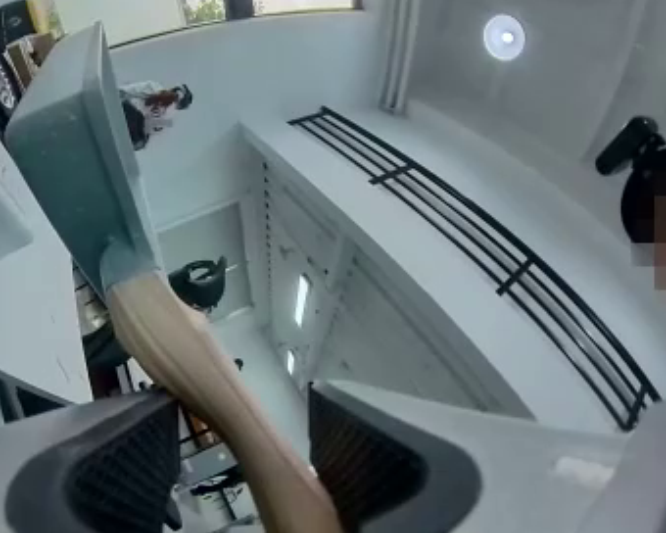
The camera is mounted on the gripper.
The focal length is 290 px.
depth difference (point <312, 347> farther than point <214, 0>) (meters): 2.58
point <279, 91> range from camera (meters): 3.35
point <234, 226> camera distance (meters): 4.59
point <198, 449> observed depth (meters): 3.46
